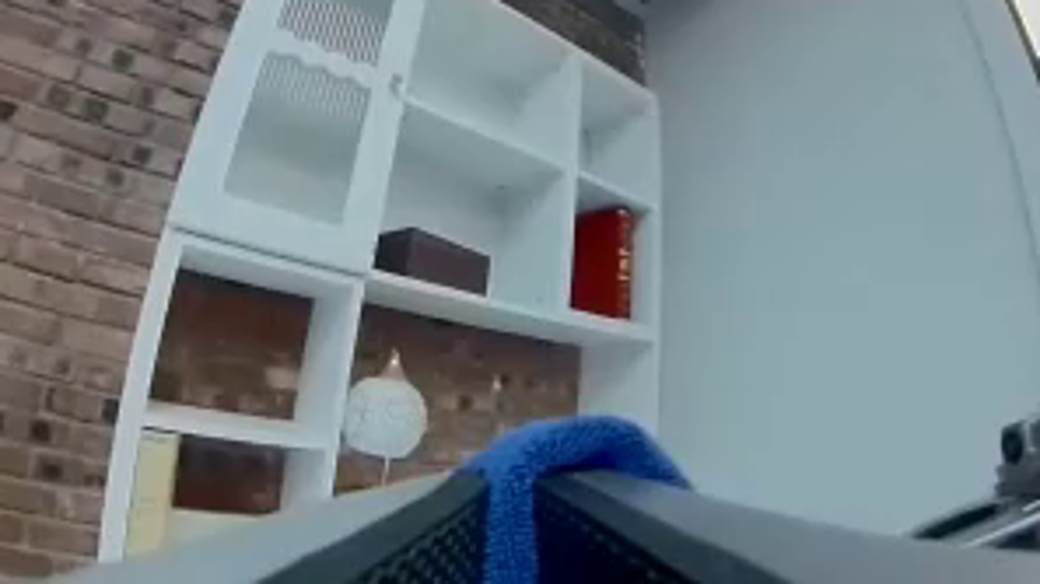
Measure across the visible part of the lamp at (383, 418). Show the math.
True size: about 12.8 cm
Edges: (356, 449), (413, 386)
Size in pixels = sqrt((413 - 356)^2 + (449 - 386)^2) = 85 px
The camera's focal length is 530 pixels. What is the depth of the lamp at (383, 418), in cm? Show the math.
Depth = focal length * true size / size in pixels = 530 * 12.8 / 85 = 79.8 cm
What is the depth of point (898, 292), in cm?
102.4
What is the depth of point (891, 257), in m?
1.056
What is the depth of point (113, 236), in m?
0.855
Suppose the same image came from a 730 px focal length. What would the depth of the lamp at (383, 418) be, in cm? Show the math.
Depth = focal length * true size / size in pixels = 730 * 12.8 / 85 = 109.9 cm
